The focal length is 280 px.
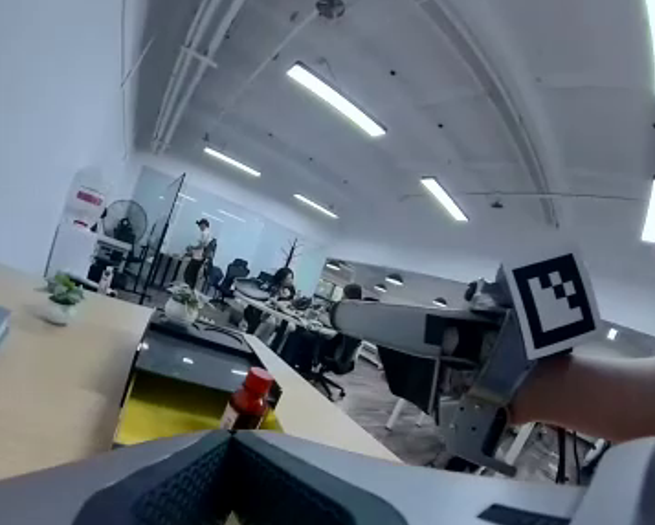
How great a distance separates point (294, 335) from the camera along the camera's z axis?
2713 millimetres

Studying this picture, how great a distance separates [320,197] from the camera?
5.91 metres

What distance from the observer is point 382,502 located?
0.06 metres

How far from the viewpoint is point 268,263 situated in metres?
5.37

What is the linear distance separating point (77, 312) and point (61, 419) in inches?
14.66

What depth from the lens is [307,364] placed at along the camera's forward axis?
313.0 centimetres

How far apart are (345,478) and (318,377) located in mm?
3288

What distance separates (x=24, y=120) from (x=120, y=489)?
4.268 feet

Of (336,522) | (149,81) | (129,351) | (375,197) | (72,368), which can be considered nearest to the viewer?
(336,522)

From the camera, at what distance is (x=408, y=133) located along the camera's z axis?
423.7 cm

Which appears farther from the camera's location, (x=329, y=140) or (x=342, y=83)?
(x=329, y=140)

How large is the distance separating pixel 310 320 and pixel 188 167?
4.45 meters

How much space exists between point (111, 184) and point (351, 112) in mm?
2434

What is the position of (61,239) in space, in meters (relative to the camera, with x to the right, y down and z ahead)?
(-1.888, -0.223, 1.403)

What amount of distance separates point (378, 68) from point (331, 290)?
3.99 m

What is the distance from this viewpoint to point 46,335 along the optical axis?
28.8 cm

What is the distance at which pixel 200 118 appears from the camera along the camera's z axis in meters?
5.04

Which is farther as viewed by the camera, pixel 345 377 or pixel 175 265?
pixel 175 265

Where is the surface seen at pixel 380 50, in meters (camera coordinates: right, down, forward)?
(0.738, -2.358, 2.887)

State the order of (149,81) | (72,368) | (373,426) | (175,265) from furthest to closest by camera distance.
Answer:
(175,265), (149,81), (373,426), (72,368)

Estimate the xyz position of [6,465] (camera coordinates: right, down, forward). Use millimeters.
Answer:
(-239, 165, 85)

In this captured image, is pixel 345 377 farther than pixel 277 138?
No

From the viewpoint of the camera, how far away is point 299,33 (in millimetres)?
2864
